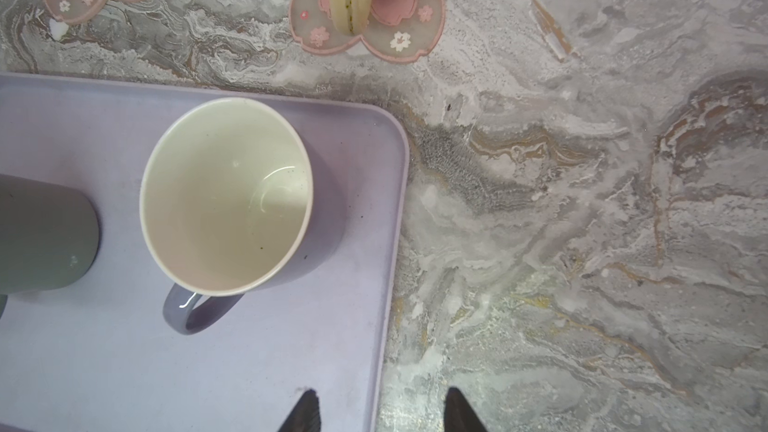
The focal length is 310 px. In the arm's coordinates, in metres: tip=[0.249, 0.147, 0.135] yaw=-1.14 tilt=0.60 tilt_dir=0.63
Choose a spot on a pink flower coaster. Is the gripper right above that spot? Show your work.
Pink flower coaster: at (406, 22)
Spot straight below the gripper: (400, 328)
Error right in the image ~ 0.007 m
Error up in the image ~ 0.209 m
Image right, in the arm's axes = (cos(yaw), sin(yaw)) = (cos(-1.14), sin(-1.14)) = (0.418, -0.909)
Image up, in the arm's axes = (-sin(yaw), cos(yaw)) = (0.909, 0.418)
Move = error right * image right + error up * image up = 0.007 * (0.418, -0.909) + 0.209 * (0.909, 0.418) = (0.193, 0.081) m
Target = tip + move = (0.249, 0.147) + (0.193, 0.081) = (0.442, 0.228) m
Distance to move = sqrt(0.193**2 + 0.081**2) = 0.209 m
Lined up (within 0.02 m)? 0.209 >= 0.02, so no
